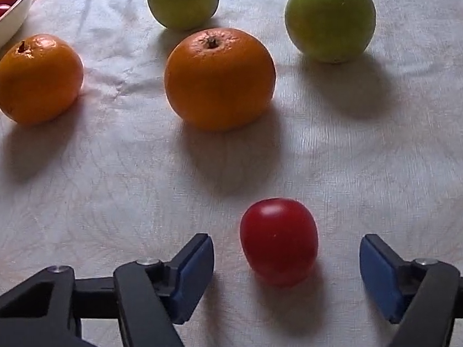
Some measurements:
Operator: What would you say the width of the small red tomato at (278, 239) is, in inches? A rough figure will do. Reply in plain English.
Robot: About 1 inch.
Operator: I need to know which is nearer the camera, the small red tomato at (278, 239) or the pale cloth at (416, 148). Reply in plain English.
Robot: I'd say the small red tomato.
